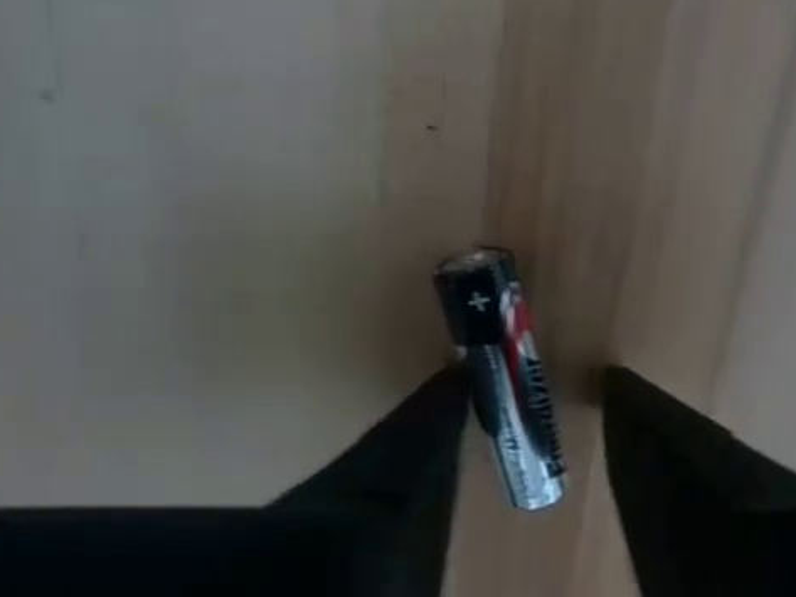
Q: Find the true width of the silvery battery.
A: 0.011 m
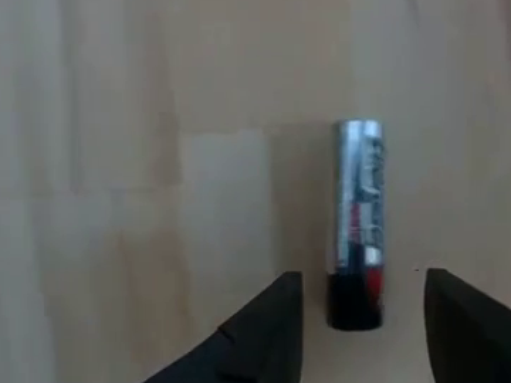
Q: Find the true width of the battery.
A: 0.012 m
